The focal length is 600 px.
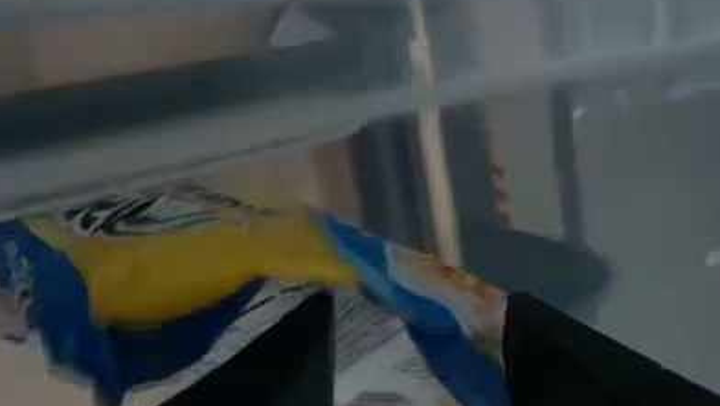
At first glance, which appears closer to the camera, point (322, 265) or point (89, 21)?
point (322, 265)

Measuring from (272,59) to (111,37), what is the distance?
4.8cm

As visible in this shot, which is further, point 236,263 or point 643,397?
point 236,263

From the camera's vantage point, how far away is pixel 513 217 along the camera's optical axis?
255 millimetres

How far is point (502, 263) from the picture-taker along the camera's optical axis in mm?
254

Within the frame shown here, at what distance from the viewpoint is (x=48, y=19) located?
16.3 cm

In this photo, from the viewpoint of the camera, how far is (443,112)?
23.0 cm

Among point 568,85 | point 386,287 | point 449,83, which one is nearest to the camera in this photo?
point 386,287

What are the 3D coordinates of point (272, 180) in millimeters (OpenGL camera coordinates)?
(-29, 7, -200)

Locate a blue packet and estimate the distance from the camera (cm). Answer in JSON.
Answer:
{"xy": [223, 278], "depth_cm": 10.2}

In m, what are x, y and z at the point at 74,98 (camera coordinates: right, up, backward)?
(-0.080, 0.029, -0.168)

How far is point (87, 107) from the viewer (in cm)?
17.0

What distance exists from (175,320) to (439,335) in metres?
0.046

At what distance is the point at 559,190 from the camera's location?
0.880 ft

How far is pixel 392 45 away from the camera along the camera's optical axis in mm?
214

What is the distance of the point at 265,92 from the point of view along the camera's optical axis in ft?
0.637

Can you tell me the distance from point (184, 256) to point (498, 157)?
17.1 cm

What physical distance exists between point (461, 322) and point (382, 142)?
125 millimetres
